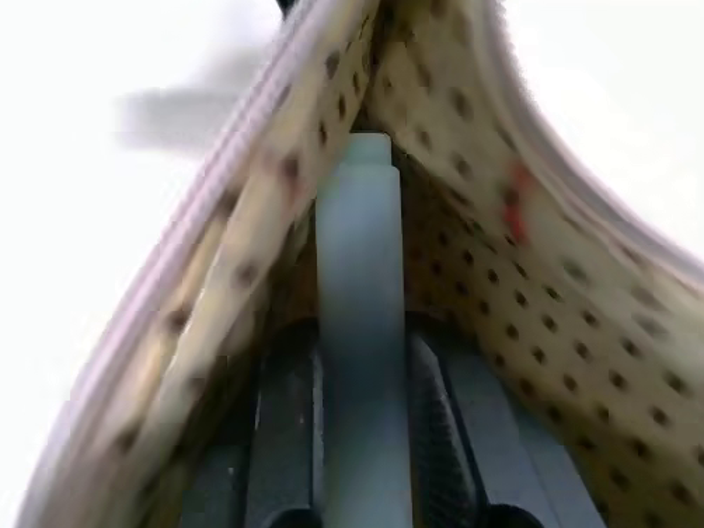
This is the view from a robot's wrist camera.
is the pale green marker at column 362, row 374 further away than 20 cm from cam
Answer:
No
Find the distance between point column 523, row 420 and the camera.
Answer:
Point column 523, row 420 sits about 7 cm away.
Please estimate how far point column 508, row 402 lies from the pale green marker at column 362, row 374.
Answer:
The distance is about 2 cm.
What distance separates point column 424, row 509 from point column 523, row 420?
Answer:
Around 2 cm.
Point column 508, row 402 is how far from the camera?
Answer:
Somewhere near 7 cm.
